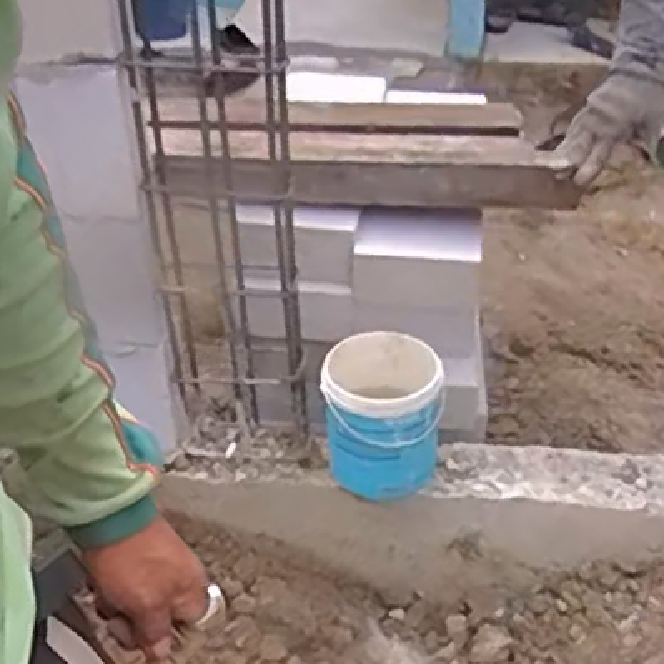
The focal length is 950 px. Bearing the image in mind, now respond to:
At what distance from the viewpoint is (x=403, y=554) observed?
149.2 cm

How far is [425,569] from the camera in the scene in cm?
152.3

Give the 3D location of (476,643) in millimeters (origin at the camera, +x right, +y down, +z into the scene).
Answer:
(226, 485, 1439)

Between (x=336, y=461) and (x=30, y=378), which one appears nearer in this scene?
(x=30, y=378)

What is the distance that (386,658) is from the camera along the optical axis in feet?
4.709

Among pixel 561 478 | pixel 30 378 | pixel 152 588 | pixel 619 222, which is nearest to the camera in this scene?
pixel 30 378

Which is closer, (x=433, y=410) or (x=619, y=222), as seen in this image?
(x=433, y=410)

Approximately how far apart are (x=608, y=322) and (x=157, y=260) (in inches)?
54.67

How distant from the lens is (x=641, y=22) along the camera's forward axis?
124.5 centimetres

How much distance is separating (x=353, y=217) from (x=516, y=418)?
26.40 inches

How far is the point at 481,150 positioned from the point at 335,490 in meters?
0.555

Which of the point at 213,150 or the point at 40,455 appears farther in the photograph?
the point at 213,150

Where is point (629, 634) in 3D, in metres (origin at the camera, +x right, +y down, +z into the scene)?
(0.443, 0.449, 1.360)

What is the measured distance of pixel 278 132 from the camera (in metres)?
1.306

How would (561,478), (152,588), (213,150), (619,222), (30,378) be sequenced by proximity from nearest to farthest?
1. (30,378)
2. (152,588)
3. (213,150)
4. (561,478)
5. (619,222)

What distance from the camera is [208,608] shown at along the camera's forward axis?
65.0 cm

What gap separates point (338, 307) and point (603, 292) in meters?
1.208

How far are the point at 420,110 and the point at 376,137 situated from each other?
0.129 meters

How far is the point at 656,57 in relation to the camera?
1.234m

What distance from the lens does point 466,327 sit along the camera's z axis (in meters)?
1.580

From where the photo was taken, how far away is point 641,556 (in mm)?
1437

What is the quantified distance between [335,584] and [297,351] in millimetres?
386

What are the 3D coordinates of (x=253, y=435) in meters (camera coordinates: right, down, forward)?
(-0.120, 0.161, 1.476)
